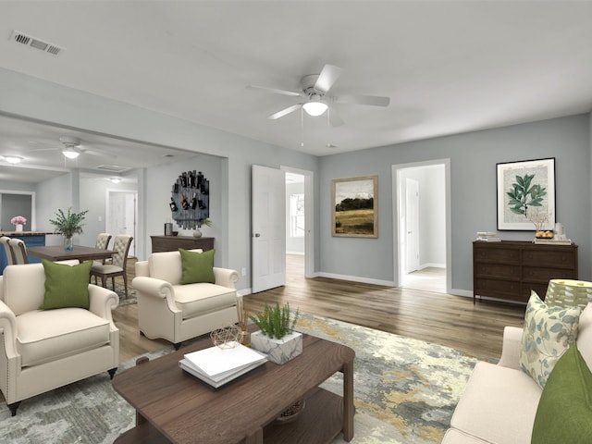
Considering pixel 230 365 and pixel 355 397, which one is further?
pixel 355 397

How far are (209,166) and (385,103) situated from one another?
399 centimetres

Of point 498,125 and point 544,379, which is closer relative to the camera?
point 544,379

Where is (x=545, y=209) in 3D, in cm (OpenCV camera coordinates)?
(326, -16, 420)

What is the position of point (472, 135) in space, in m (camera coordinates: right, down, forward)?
(2.62, -1.29, 4.79)

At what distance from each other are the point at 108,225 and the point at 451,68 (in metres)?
9.72

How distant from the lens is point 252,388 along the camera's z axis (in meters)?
1.47

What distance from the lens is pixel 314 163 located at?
6.50 meters

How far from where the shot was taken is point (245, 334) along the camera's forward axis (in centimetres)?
190

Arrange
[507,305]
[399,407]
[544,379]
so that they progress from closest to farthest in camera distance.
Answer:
[544,379]
[399,407]
[507,305]

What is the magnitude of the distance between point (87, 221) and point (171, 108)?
6963 millimetres

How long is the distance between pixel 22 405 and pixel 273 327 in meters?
1.76

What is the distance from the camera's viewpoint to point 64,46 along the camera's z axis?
244 cm

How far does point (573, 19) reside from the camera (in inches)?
84.0

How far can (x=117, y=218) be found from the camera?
32.1ft

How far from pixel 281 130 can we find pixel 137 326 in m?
3.15

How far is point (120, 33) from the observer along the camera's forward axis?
2.28 metres

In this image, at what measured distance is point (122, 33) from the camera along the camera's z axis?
2.28 m

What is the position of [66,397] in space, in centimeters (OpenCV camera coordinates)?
(-155, 118, 217)

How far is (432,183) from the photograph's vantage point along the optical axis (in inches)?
309

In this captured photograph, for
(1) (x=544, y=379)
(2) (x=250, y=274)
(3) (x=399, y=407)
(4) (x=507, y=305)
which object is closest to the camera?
(1) (x=544, y=379)

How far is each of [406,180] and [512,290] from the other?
328cm

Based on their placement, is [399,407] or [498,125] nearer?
[399,407]
